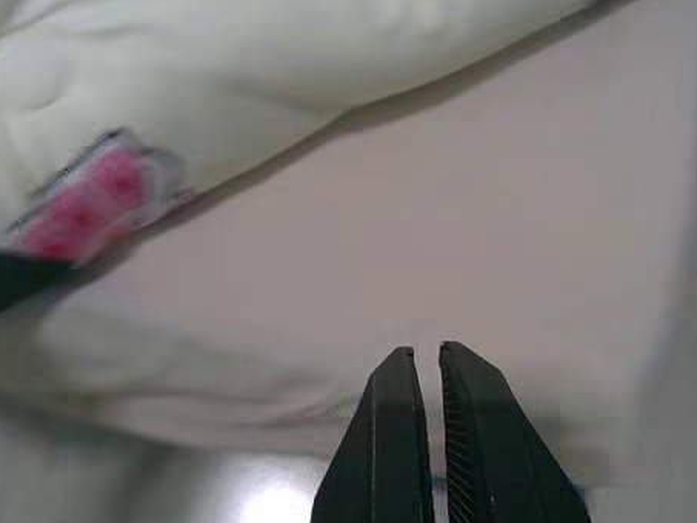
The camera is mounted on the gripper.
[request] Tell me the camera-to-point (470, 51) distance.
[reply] 12.9 inches
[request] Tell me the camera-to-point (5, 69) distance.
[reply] 10.4 inches
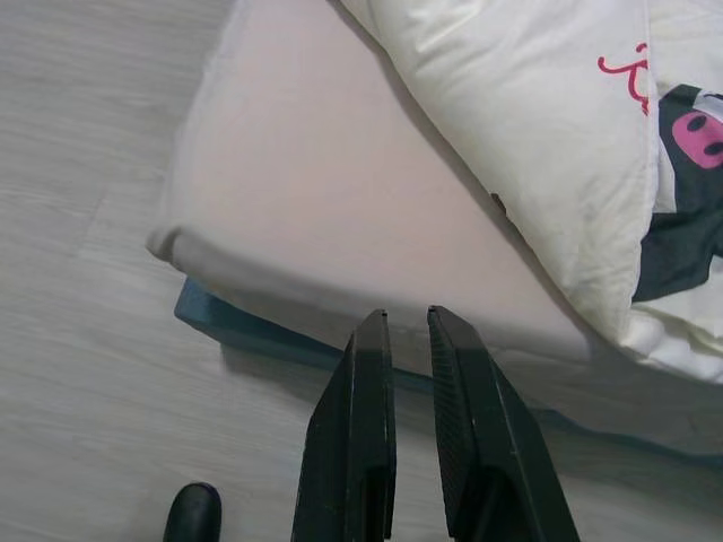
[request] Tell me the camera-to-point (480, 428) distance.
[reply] 2.8 inches
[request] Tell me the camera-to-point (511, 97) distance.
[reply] 11.9 inches
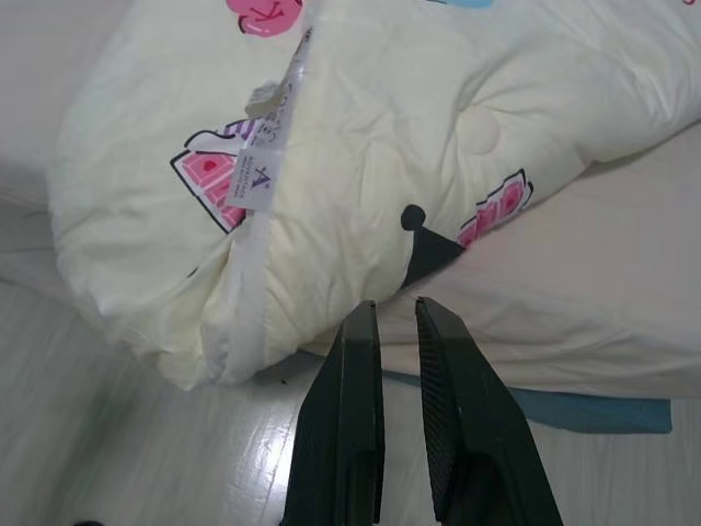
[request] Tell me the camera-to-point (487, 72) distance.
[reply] 12.5 inches
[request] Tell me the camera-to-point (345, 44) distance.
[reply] 11.7 inches
